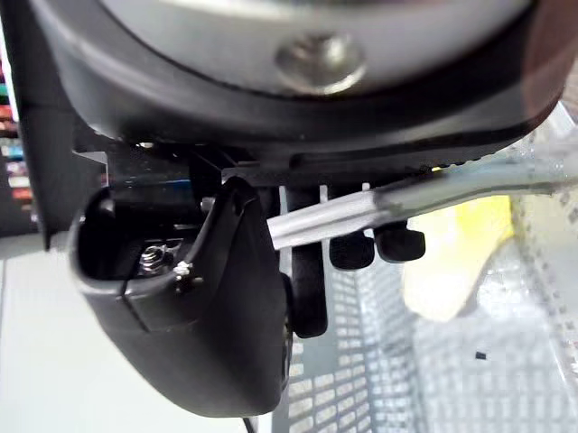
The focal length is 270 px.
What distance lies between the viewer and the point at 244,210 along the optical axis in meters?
0.06

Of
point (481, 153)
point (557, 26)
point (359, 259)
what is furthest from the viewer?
point (359, 259)

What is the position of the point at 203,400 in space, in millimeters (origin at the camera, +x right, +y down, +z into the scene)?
(-24, 48, 72)

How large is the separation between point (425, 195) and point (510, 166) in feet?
0.14

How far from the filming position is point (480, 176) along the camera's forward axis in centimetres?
10.0

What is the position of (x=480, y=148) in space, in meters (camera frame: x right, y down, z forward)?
(0.045, -0.018, 0.065)

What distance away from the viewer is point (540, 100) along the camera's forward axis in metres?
0.05

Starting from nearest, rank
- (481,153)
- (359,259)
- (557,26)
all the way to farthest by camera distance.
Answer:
(557,26)
(481,153)
(359,259)

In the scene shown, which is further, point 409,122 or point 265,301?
point 265,301

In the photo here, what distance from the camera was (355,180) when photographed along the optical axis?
89mm

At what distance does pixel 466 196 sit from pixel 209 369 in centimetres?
10.0

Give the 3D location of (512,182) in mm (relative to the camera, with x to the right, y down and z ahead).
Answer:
(87, -15, 108)

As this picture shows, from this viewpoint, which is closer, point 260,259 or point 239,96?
point 239,96

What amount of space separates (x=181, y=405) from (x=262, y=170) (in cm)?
6.8

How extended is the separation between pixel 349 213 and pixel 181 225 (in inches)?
2.35

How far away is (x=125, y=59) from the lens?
0.136 ft

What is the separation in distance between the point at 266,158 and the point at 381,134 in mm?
26

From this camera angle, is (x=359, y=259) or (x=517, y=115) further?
(x=359, y=259)

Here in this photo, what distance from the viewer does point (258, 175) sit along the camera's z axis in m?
0.08

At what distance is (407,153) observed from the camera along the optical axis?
63mm

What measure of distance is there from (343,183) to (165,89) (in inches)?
2.45

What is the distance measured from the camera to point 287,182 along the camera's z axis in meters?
0.09

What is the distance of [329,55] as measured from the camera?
4.3 centimetres
